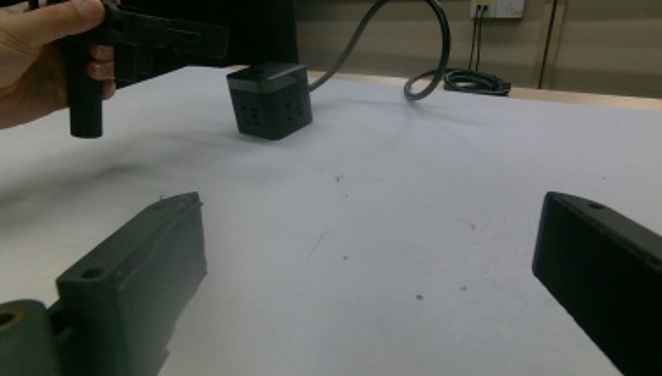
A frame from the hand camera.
From this vantage point, how far off is pixel (x=14, y=78)? Give it in mm. A rough figure will do. Leave out the unit.
=> 258
Verify: pixel (x=506, y=194) has smaller depth from the camera than pixel (x=429, y=273). Return a boolean.
=> False
Is it pixel (x=657, y=58) or pixel (x=425, y=173) that's farther from the camera?
=> pixel (x=657, y=58)
Depth estimate for pixel (x=39, y=53), please. Give it in mm. A rough figure will do. Leave out the unit.
=> 279
what's the real distance pixel (x=429, y=273) to pixel (x=14, y=78)
Give it in mm. A rough figure will do. Leave out the unit.
=> 296
For this image, determine the depth of pixel (x=111, y=79). Give it in mm. A rough figure will do. Leave out the unit.
=> 307
